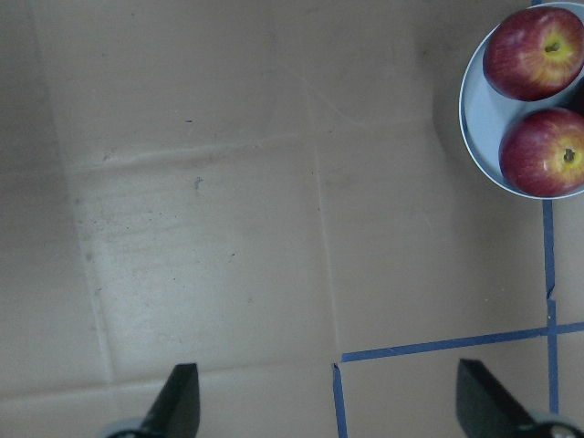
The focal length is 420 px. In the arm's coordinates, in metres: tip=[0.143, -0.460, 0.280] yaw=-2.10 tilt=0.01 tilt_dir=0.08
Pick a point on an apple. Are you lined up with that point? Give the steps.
Apple: at (542, 145)
Going straight down, the gripper lands at: (308, 251)
Gap right in the image ≈ 0.202 m
Gap up in the image ≈ 0.101 m
Image right, in the arm's axes = (cos(yaw), sin(yaw)) = (cos(-2.10), sin(-2.10)) = (-0.505, -0.863)
Image up, in the arm's axes = (-sin(yaw), cos(yaw)) = (0.863, -0.505)
Move = gap right · image right + gap up · image up = 0.202 · (-0.505, -0.863) + 0.101 · (0.863, -0.505) = (-0.015, -0.225) m
Target = tip + move = (0.143, -0.460) + (-0.015, -0.225) = (0.128, -0.685) m
Length of the move = √((-0.015)² + (-0.225)²) = 0.225 m
Lined up (within 0.02 m)? 0.225 ≥ 0.02, so no
